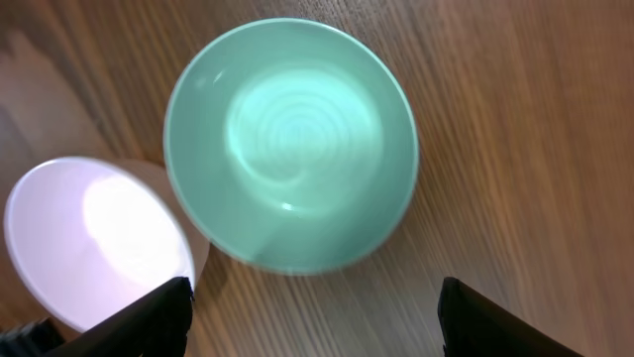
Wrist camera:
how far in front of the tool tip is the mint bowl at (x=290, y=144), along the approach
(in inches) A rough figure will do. I'd say 5in.
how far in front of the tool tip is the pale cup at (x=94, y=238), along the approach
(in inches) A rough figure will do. I'd say 5in.
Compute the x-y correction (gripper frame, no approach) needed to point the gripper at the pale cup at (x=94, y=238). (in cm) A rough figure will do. Move the gripper 16cm left and 7cm down.
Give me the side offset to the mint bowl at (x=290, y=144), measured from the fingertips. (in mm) 16mm left, more or less.
